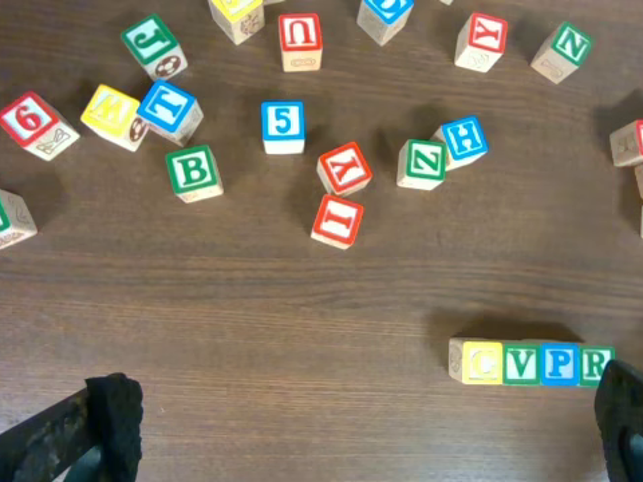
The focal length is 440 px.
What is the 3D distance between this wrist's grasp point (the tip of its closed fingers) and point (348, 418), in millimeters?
252

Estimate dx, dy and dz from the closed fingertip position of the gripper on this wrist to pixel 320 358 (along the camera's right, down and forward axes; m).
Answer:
(-0.007, 0.055, 0.235)

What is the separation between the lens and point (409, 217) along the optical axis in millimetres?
347

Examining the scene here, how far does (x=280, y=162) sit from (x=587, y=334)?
28.9cm

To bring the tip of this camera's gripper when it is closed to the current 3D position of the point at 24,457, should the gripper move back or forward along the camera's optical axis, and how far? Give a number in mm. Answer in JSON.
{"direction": "back", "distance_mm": 27}

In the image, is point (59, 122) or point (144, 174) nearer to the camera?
point (59, 122)

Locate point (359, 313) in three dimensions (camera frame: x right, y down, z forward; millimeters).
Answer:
(30, 56, 336)

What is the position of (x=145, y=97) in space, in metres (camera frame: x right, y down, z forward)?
(-0.135, -0.111, 0.346)

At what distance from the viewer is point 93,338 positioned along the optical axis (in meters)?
0.323

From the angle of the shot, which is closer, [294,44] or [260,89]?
[294,44]

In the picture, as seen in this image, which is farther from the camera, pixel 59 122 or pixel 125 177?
pixel 125 177

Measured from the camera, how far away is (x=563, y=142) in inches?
14.28

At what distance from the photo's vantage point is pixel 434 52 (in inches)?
14.38

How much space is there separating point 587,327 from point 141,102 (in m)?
0.387

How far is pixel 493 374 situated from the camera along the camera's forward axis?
0.306 meters

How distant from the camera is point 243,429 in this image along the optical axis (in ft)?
1.055

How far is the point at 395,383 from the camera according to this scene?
0.331m

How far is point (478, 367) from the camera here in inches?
12.04

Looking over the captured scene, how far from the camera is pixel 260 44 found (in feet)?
1.170

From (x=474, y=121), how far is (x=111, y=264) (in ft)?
0.959

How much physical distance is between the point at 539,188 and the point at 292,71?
0.746 ft

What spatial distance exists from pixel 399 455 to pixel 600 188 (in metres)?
0.281

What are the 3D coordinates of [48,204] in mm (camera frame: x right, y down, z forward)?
(-199, -27, 332)

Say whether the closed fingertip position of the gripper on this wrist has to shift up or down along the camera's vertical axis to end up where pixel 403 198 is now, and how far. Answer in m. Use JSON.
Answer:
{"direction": "up", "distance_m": 0.068}

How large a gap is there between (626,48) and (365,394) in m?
0.388
